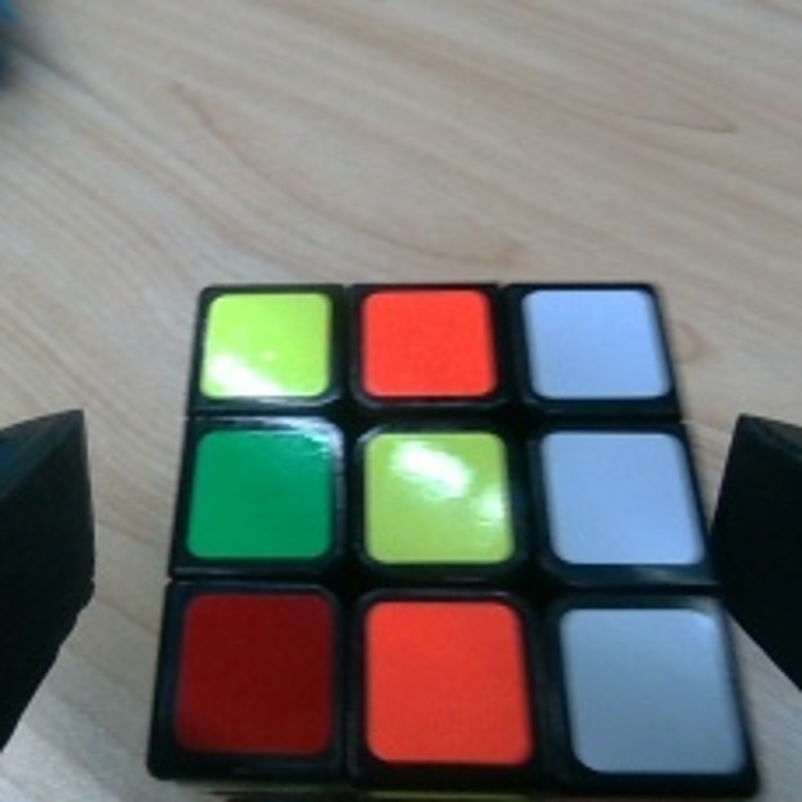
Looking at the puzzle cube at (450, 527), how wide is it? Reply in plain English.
It measures about 53 mm.
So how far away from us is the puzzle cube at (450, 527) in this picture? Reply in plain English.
Its depth is about 74 mm.
